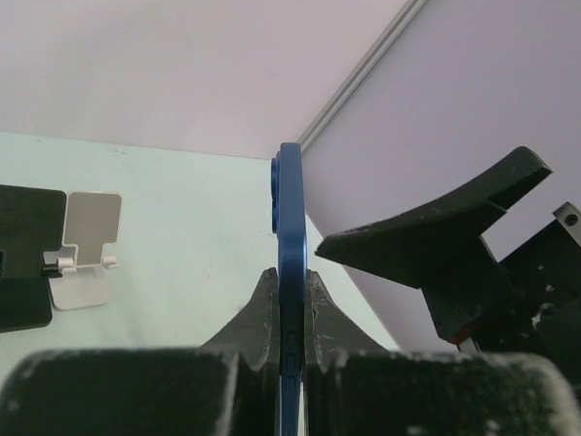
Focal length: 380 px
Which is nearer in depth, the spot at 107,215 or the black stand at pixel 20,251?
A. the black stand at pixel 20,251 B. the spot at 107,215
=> A
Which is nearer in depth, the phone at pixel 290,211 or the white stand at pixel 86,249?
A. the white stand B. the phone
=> B
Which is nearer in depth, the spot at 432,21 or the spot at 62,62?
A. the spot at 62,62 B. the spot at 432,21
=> A
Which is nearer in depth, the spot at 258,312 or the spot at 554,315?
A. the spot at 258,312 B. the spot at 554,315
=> A
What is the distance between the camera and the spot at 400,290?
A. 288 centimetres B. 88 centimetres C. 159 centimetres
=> B
